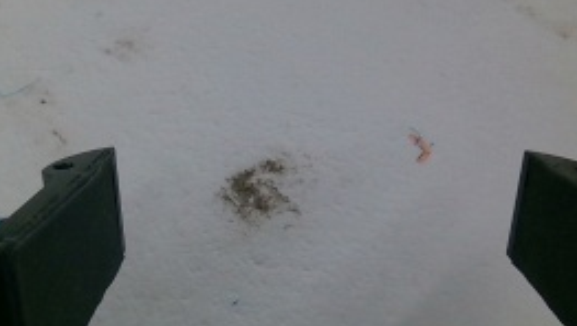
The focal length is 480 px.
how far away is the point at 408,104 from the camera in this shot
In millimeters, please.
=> around 172 mm
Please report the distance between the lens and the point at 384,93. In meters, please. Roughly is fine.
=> around 0.17 m
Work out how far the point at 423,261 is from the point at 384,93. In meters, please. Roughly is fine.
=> around 0.06 m
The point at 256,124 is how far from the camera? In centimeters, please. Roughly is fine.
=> around 16 cm
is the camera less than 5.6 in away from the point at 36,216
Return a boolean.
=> true
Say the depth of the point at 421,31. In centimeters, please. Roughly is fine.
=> around 19 cm
